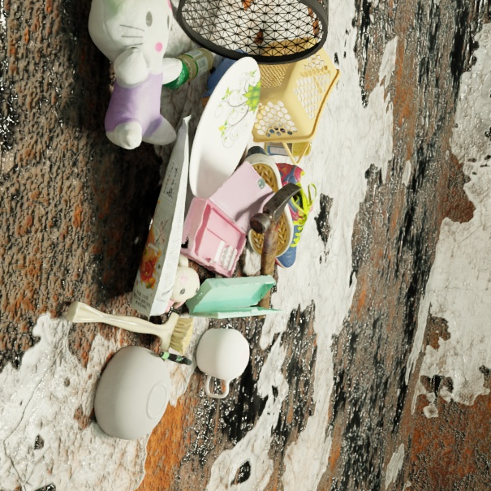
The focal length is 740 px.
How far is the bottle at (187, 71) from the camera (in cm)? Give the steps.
Edge pixels: (164, 72), (215, 56)
Actual span ≈ 7.9 cm
Apparent span = √((215 - 164)² + (72 - 56)²) = 53 px
Distance from the camera = focal length · actual span / apparent span = 740 · 7.9 / 53 = 110.3 cm
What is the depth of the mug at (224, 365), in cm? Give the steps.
Edge pixels: (221, 328), (221, 398)
Actual span ≈ 12.4 cm
Apparent span = 398 - 328 = 70 px
Distance from the camera = focal length · actual span / apparent span = 740 · 12.4 / 70 = 131.1 cm
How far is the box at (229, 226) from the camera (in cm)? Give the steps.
Edge pixels: (249, 163), (199, 263)
Actual span ≈ 18.3 cm
Apparent span = √((249 - 199)² + (263 - 163)²) = 112 px
Distance from the camera = focal length · actual span / apparent span = 740 · 18.3 / 112 = 120.9 cm
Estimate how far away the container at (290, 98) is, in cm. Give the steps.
Edge pixels: (323, 48), (284, 147)
Actual span ≈ 19.2 cm
Apparent span = √((323 - 284)² + (147 - 48)²) = 106 px
Distance from the camera = focal length · actual span / apparent span = 740 · 19.2 / 106 = 134.0 cm
